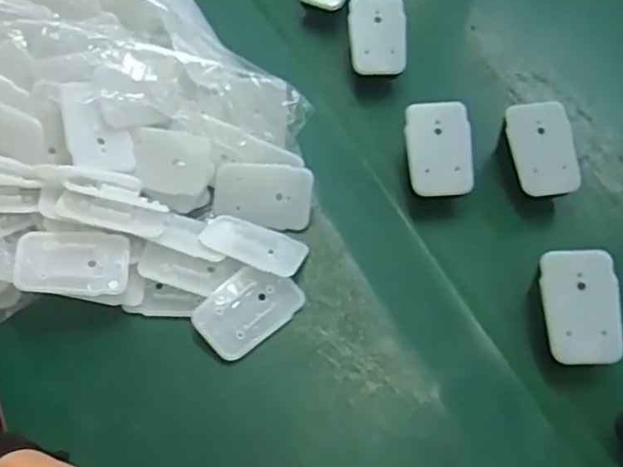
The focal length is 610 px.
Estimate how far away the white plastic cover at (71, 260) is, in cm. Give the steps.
Opposite edges: (14, 264), (129, 264)
True span ≈ 7.3 cm
Span in pixels = 129 - 14 = 115 px
Distance = focal length · true span / span in pixels = 610 · 7.3 / 115 = 38.7 cm
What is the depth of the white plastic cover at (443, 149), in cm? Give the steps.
Opposite edges: (438, 102), (438, 197)
True span ≈ 6.8 cm
Span in pixels = 197 - 102 = 95 px
Distance = focal length · true span / span in pixels = 610 · 6.8 / 95 = 43.7 cm
